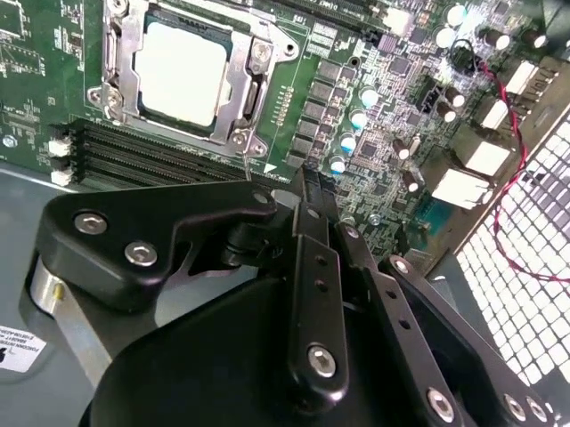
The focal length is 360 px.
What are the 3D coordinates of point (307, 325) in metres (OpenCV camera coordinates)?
(0.005, 0.022, 0.068)

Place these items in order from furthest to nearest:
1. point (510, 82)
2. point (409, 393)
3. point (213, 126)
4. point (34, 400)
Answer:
point (213, 126)
point (510, 82)
point (34, 400)
point (409, 393)

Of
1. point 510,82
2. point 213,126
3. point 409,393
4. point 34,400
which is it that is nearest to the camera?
point 409,393

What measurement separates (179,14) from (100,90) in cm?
6.3

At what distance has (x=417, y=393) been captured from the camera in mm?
64

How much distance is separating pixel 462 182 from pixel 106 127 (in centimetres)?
19.4

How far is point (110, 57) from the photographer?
0.17 meters

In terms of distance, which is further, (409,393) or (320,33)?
(320,33)

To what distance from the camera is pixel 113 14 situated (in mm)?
164

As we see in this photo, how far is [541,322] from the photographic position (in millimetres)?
128

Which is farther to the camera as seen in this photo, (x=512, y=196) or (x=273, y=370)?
(x=512, y=196)

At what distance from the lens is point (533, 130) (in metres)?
0.16

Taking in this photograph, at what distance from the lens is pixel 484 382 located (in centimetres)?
8.1

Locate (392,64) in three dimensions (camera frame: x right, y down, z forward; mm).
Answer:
(53, -72, 171)

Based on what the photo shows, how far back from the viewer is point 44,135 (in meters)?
0.21

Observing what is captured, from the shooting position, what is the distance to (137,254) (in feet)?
0.23

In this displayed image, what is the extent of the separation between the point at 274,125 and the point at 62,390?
0.502 ft

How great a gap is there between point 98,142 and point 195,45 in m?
0.09

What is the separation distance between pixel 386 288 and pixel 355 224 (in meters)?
0.13

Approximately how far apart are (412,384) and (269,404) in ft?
0.09

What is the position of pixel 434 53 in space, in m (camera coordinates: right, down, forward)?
(0.072, -0.075, 0.167)

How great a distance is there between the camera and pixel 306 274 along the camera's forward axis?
8.3 centimetres

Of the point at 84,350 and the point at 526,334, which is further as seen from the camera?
the point at 526,334
